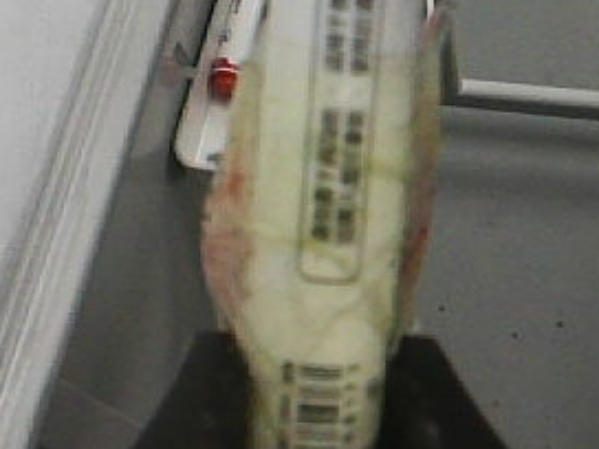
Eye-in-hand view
Query: Pixel (x=16, y=196) from pixel (x=586, y=181), distance? (Unit: cm)
Result: 93.3 cm
Query: how far away is pixel (x=564, y=425) from the camera in this shot
(Unit: cm)
Result: 102.7 cm
Query: Which one's nearer, pixel (x=567, y=307) or pixel (x=122, y=144)?
Result: pixel (x=122, y=144)
Query: Between pixel (x=16, y=196) and pixel (x=586, y=181), which is at greater depth?
Result: pixel (x=586, y=181)
Query: Pick the farther one: pixel (x=232, y=271) or pixel (x=534, y=271).
Result: pixel (x=534, y=271)
